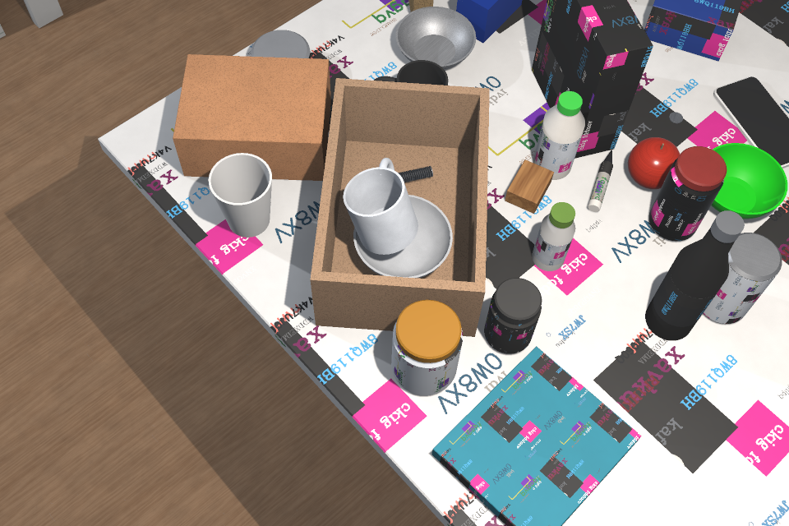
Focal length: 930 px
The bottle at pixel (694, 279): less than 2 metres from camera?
Yes.
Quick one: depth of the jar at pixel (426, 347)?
About 1.03 metres.
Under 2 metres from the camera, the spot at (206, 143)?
Yes.
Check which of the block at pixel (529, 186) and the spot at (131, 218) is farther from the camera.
The spot at (131, 218).
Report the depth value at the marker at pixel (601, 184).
About 1.26 metres.
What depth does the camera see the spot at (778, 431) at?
About 1.11 metres.
